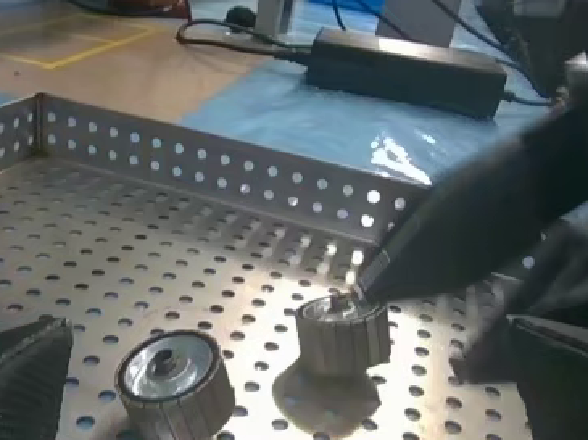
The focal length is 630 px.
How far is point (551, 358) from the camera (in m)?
0.088
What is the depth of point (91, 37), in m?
0.732
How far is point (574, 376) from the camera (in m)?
0.082
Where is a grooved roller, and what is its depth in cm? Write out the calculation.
Location: (176, 392)
Edges: (128, 411), (224, 370)
Span in the image = √((224 - 128)² + (411 - 370)²) = 104 px
Physical span ≈ 3.1 cm
Depth = focal length · physical span / span in the image = 630 · 3.1 / 104 = 18.8 cm
